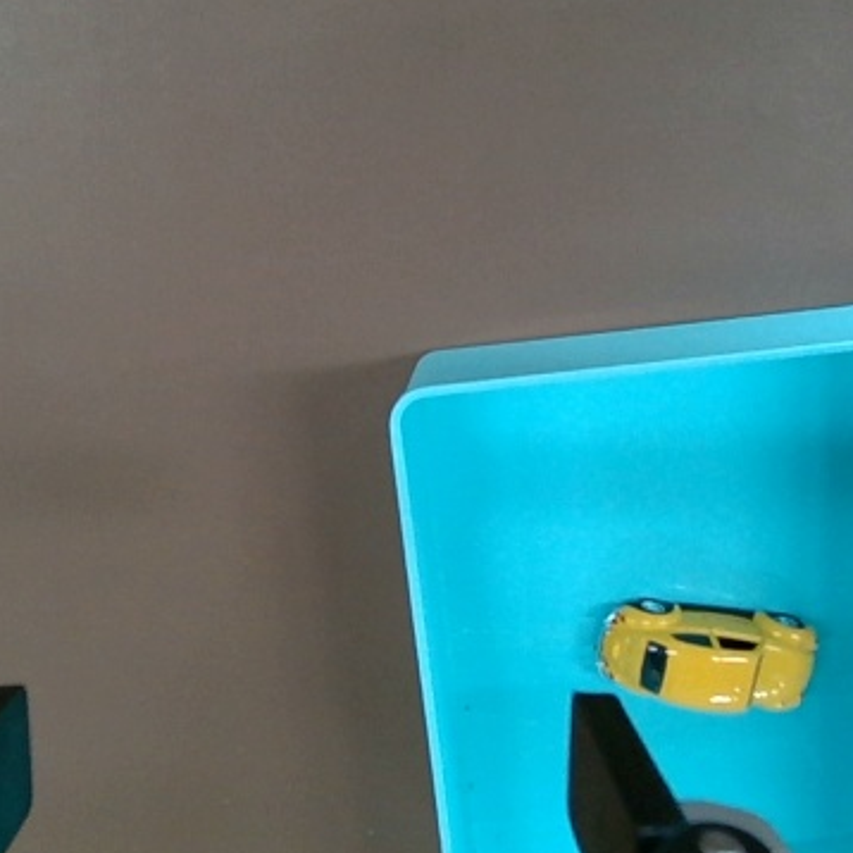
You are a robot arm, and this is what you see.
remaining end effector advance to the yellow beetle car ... 10.6 inches
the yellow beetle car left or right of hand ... right
